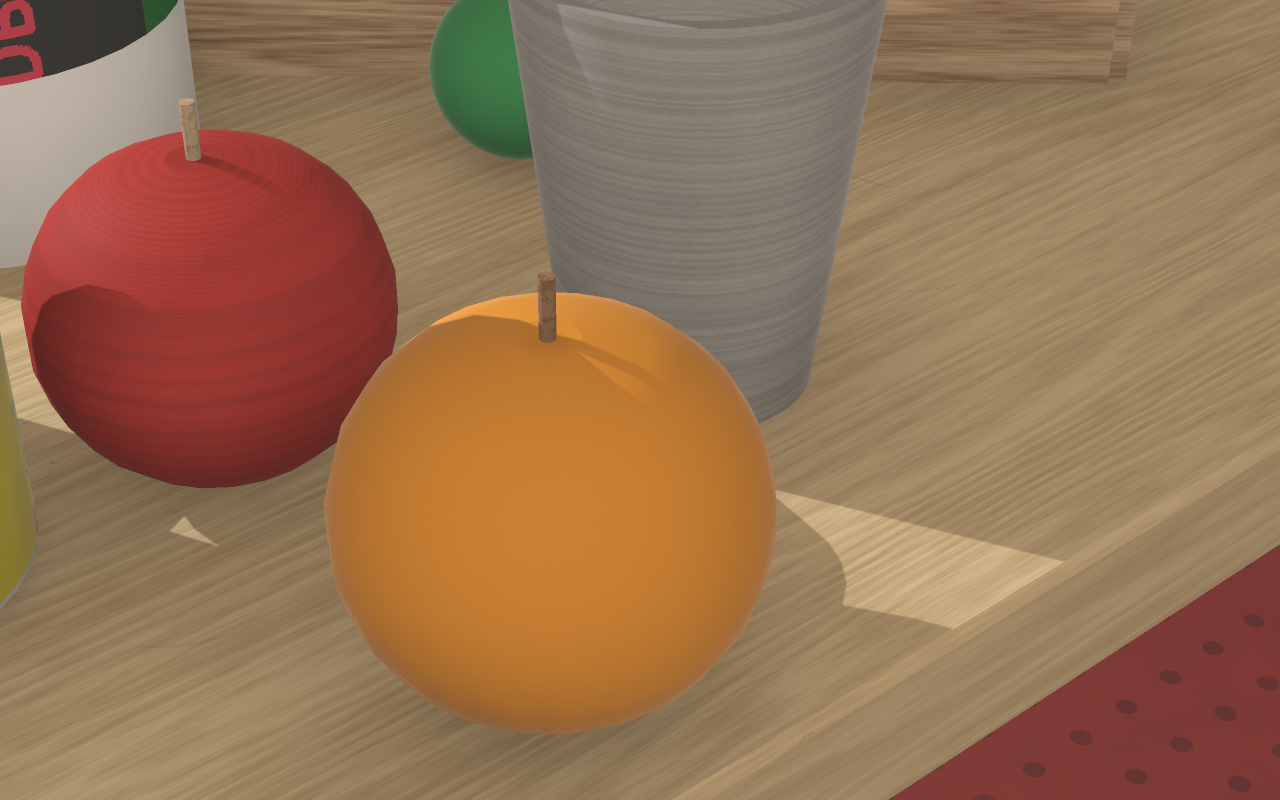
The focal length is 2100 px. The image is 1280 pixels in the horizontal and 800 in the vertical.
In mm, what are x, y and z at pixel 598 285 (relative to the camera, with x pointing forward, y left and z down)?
(366, 7, -20)

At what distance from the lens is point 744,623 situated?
30.6 centimetres

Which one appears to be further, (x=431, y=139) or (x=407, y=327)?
(x=431, y=139)

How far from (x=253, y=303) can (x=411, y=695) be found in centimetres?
6.7

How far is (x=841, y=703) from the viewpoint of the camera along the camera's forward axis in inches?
12.78

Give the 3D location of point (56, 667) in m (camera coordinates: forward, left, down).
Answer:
(0.329, 0.091, 0.042)

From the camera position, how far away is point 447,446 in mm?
284

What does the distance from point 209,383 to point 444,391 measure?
6.0cm

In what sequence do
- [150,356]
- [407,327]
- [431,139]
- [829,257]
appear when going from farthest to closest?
[431,139] > [407,327] > [829,257] > [150,356]

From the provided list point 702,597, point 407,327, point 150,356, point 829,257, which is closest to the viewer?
point 702,597

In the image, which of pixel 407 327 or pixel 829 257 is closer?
pixel 829 257

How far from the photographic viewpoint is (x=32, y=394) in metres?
0.391

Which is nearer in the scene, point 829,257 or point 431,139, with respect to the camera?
point 829,257

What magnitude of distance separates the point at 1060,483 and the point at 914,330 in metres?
0.053

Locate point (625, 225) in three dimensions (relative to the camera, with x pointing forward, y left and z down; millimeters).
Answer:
(353, 2, -29)

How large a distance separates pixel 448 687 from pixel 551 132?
10.4cm

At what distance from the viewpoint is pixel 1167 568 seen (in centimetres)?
37.4

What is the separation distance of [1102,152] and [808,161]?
144 millimetres

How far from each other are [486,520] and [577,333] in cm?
3.2

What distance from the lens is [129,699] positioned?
1.062ft

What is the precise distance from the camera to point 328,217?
34.5 centimetres

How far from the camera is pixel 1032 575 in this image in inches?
13.75

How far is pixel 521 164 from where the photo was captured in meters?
0.465
